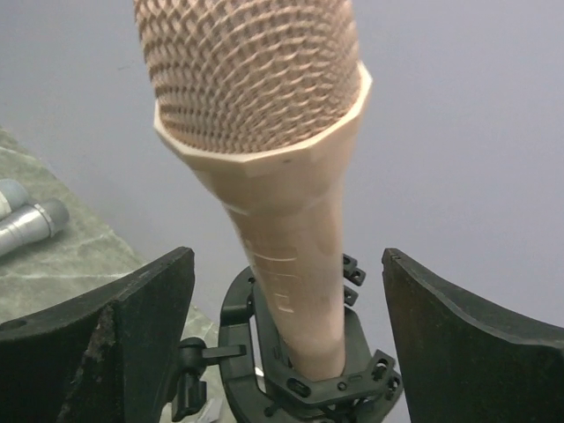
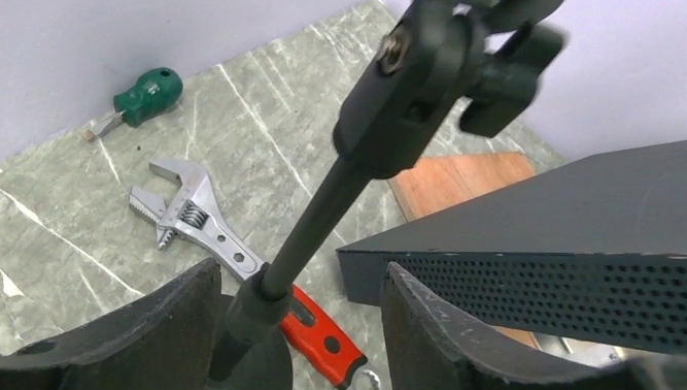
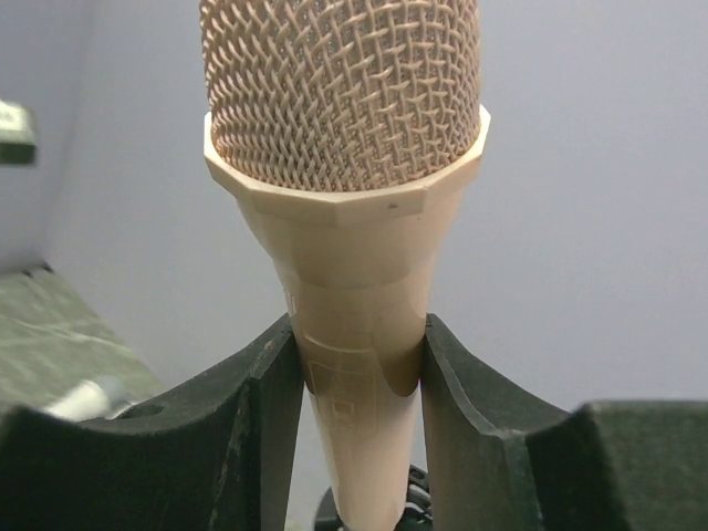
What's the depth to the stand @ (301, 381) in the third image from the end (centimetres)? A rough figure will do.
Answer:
17 cm
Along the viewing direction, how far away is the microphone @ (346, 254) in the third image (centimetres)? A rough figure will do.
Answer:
9 cm
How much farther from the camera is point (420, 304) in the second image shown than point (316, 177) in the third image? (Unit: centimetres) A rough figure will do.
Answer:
2 cm
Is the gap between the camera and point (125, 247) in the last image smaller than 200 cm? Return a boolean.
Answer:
true
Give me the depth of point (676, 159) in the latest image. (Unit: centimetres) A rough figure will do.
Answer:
34 cm
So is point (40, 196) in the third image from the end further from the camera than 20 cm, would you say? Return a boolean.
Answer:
true
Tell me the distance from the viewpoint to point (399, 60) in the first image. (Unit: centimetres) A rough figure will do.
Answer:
31 cm
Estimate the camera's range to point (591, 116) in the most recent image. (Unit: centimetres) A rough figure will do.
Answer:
36 cm
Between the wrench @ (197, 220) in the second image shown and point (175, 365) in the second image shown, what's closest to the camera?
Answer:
point (175, 365) in the second image shown
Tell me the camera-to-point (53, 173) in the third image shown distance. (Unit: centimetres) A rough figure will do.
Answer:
71 cm
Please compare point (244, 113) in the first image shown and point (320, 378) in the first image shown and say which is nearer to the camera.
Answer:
point (244, 113) in the first image shown
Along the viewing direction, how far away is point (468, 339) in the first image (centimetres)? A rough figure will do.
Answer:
7 cm
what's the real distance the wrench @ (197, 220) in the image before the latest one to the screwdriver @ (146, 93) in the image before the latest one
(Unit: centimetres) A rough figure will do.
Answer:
12 cm
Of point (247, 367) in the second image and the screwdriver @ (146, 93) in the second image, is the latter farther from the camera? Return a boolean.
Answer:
true
